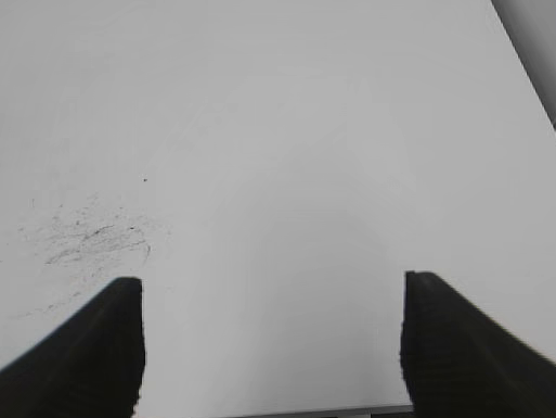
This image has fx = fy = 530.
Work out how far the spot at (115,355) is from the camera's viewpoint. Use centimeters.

approx. 10.1 cm

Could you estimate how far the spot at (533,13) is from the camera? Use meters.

approx. 0.523 m

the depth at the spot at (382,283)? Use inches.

approx. 14.9 in

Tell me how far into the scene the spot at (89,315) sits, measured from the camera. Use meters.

approx. 0.098 m

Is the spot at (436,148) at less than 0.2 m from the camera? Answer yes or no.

no

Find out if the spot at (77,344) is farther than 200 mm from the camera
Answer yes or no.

no

